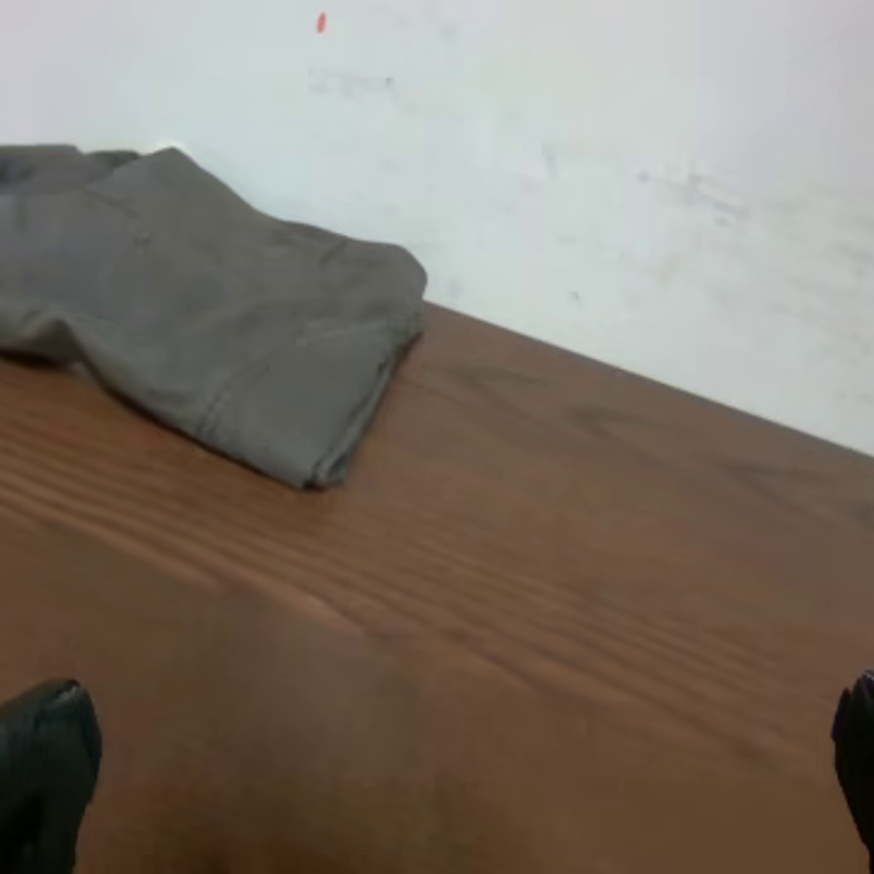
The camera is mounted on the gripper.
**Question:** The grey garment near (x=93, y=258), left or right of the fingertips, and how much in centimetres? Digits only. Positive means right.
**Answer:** -20.4

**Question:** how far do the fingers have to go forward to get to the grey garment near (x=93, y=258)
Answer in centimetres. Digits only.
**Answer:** 35.5

